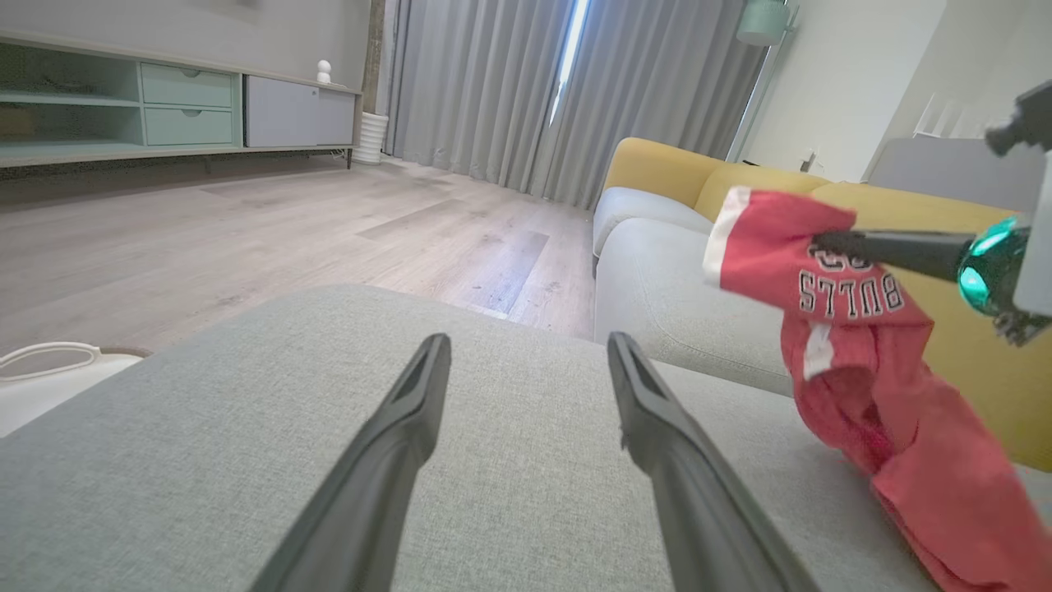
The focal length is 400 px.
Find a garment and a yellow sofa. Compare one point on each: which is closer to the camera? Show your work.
Garment: at (855, 329), depth: about 25.0 cm
Yellow sofa: at (657, 169), depth: about 261.6 cm
Depths: 25.0 < 261.6
Answer: garment
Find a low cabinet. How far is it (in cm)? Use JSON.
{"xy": [189, 108], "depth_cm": 152.1}
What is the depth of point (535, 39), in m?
3.187
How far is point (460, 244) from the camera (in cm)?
184.6
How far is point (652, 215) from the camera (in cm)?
171.4
